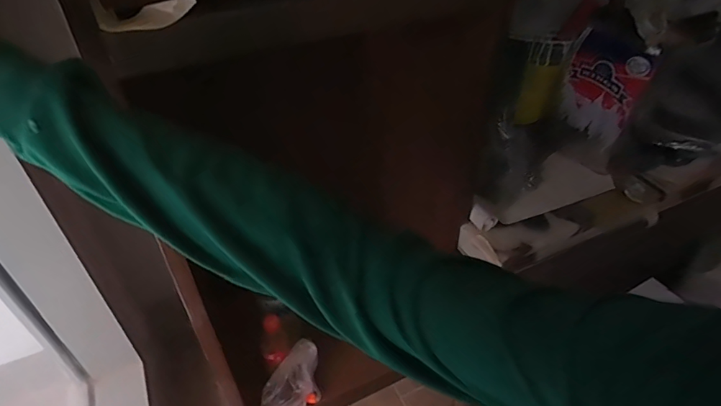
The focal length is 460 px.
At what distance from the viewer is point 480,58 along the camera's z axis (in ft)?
2.02

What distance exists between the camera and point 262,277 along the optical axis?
30.0 cm

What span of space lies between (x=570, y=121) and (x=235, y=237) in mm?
757

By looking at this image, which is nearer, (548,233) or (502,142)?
(502,142)

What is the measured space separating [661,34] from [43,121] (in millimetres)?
874

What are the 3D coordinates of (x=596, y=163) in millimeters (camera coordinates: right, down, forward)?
(443, -74, 867)

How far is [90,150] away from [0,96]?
0.165 feet

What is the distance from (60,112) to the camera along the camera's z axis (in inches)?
10.15

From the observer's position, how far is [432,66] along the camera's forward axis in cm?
62.3

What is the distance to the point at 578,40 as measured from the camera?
0.80 meters

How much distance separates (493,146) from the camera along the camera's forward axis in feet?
2.27

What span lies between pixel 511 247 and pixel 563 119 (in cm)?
29.4

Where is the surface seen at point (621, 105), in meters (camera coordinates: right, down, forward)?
(0.454, -0.170, 0.803)

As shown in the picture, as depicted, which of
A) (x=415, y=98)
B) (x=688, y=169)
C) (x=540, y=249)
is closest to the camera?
(x=415, y=98)

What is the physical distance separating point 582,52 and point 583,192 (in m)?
0.31

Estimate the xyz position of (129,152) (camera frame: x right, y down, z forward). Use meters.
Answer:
(-0.138, -0.030, 0.275)

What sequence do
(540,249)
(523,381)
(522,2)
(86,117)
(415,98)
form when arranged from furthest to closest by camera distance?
(522,2) > (540,249) > (415,98) > (86,117) > (523,381)

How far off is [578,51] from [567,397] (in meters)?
0.74

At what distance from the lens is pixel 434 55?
0.61 metres

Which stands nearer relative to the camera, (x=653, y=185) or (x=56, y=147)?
(x=56, y=147)

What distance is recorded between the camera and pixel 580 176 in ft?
3.06

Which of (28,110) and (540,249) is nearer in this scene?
(28,110)

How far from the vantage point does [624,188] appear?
0.86m
